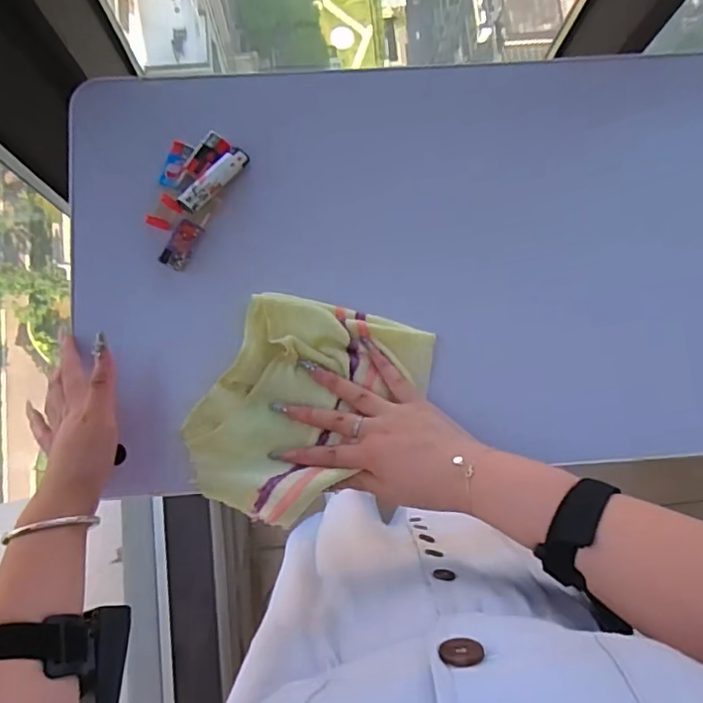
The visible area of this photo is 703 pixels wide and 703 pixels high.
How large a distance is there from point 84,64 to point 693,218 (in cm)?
81.6

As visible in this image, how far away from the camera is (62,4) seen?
0.55 m

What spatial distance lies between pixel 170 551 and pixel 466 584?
794mm

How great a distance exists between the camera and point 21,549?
0.38 m

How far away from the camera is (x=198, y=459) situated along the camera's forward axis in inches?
18.82

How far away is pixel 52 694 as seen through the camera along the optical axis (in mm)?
329

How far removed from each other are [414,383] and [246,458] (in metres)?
0.16

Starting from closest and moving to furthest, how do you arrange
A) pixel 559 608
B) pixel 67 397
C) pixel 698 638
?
1. pixel 698 638
2. pixel 559 608
3. pixel 67 397

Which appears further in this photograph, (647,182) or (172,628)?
(172,628)

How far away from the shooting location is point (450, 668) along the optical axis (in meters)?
0.20

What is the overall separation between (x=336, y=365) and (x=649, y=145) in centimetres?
62.1

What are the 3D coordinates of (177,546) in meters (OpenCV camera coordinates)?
(-0.328, 0.368, 1.048)

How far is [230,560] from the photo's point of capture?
1.09 meters

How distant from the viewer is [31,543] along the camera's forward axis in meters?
0.39

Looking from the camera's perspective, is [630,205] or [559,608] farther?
[630,205]

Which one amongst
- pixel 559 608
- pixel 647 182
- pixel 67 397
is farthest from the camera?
pixel 647 182

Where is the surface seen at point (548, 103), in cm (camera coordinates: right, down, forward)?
(29.9, -37.7, 84.4)

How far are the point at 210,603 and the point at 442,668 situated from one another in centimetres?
97.6

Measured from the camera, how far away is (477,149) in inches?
35.30

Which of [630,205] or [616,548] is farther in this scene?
[630,205]

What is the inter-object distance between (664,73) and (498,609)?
729mm

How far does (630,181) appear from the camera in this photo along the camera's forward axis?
841 millimetres

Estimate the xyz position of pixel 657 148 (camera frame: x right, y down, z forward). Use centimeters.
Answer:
(43.7, -29.0, 79.1)
